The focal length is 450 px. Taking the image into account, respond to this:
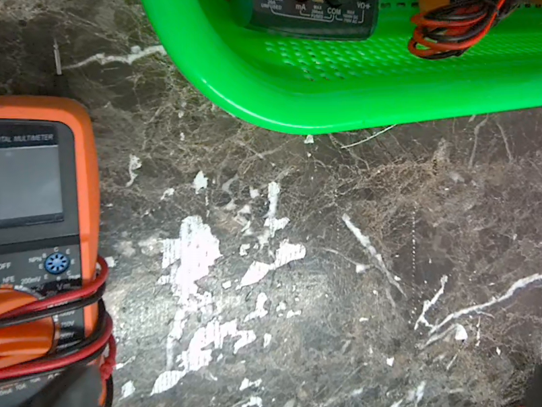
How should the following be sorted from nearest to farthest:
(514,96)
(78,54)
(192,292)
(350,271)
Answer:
(514,96)
(78,54)
(192,292)
(350,271)

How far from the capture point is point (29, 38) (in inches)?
8.58

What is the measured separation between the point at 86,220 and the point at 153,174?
53mm

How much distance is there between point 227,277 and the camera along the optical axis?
290 millimetres

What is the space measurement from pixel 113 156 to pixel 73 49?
0.054 m

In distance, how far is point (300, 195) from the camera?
0.292 metres

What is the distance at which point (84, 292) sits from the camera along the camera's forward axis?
21.4cm

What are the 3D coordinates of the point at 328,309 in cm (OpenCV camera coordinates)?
(4.1, 6.7, 32.5)

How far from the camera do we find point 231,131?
0.264 metres

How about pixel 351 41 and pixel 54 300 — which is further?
pixel 351 41

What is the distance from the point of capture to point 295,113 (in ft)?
0.558

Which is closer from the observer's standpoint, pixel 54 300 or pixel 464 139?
pixel 54 300

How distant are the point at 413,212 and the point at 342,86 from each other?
0.577 feet

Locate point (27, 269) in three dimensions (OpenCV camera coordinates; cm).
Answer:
(-10.2, 2.4, 20.8)

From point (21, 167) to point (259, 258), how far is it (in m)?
0.144

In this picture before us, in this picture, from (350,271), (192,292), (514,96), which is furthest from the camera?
(350,271)

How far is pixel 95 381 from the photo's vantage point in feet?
0.327

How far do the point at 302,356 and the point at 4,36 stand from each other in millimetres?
252

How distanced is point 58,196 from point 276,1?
0.126 m

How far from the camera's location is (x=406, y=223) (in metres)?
0.328

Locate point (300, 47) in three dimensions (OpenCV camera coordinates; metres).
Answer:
(0.016, -0.076, 0.225)

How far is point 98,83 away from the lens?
23.4 centimetres

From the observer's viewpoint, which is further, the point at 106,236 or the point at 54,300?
the point at 106,236
